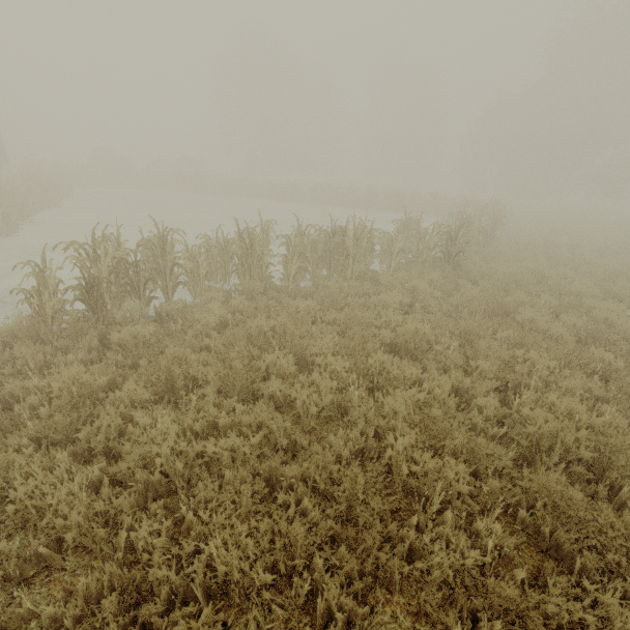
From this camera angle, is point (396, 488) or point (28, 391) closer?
point (396, 488)

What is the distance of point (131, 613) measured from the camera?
2376 mm

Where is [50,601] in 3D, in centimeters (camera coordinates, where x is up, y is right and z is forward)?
(-227, -209, 259)

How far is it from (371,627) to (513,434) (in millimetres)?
2661

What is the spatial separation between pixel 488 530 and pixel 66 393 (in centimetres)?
487

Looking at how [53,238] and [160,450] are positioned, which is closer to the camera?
[160,450]

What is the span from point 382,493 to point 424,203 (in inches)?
1118

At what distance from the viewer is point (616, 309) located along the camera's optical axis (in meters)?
8.17

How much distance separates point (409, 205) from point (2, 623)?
2904cm

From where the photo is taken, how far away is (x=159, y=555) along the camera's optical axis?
2.59m

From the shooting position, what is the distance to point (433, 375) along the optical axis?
17.3 feet

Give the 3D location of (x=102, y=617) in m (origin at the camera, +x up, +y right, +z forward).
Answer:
(-2.17, -1.53, 2.34)

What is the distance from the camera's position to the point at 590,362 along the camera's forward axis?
5.80 metres

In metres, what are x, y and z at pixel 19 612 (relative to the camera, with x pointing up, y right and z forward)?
(-2.19, -2.17, 2.40)

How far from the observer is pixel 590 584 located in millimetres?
2791

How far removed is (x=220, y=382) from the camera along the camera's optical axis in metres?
4.65

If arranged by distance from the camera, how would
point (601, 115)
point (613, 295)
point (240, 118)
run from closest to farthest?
point (613, 295), point (601, 115), point (240, 118)

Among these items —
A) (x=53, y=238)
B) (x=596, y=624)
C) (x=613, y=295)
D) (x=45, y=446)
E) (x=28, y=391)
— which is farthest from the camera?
(x=53, y=238)
